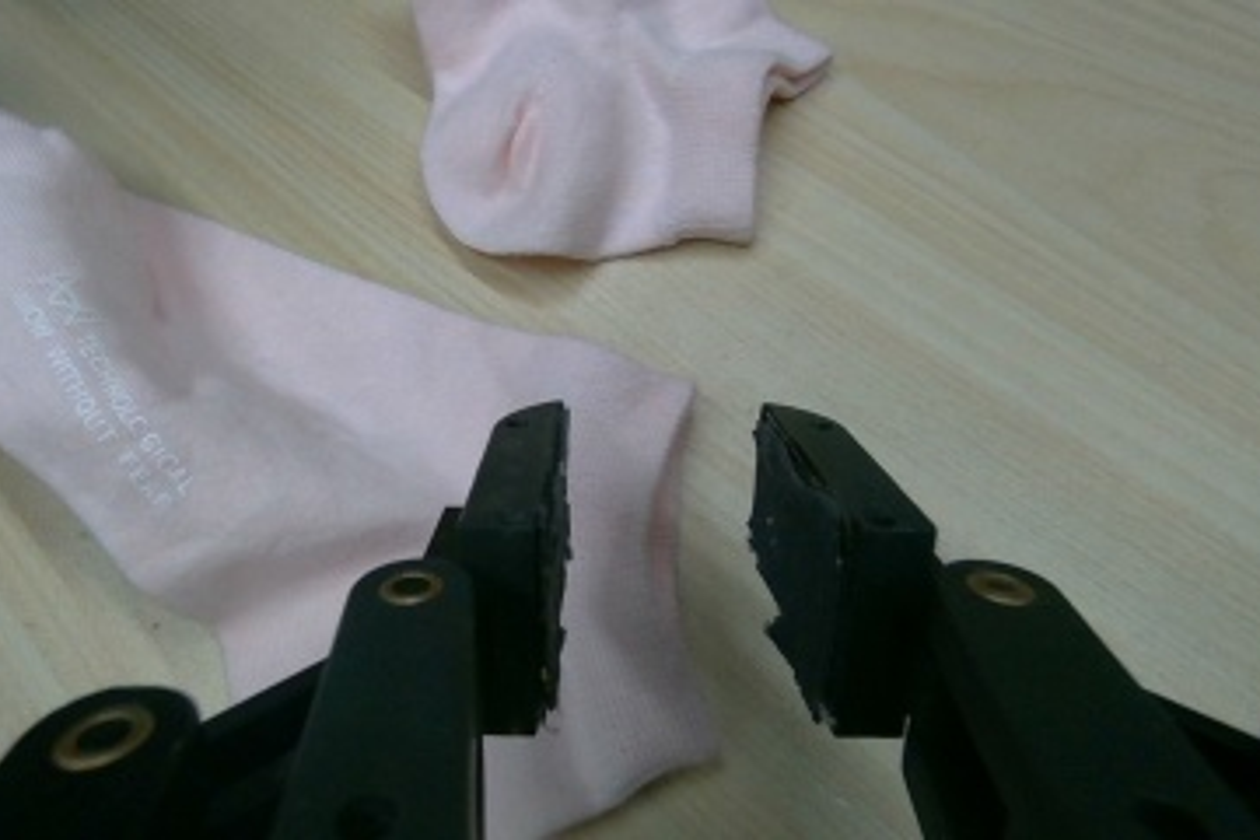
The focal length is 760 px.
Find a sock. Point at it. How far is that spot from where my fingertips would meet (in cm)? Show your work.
Where the fingertips would meet: at (656, 478), depth ≈ 11.2 cm
Sock: at (600, 96), depth ≈ 15.1 cm
Forward = object depth − fingertip depth = 15.1 − 11.2 = 3.9 cm
Right of the fingertips ≈ -0.8 cm
Down from the fingertips ≈ -7.3 cm
Straight-line distance = √(forward² + right² + down²) = √(3.9² + (-0.8)² + (-7.3)²) = 8.3 cm
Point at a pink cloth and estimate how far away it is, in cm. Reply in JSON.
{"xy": [250, 407], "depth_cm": 13.7}
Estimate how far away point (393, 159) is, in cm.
17.0
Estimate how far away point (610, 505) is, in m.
0.134
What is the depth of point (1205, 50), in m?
0.167
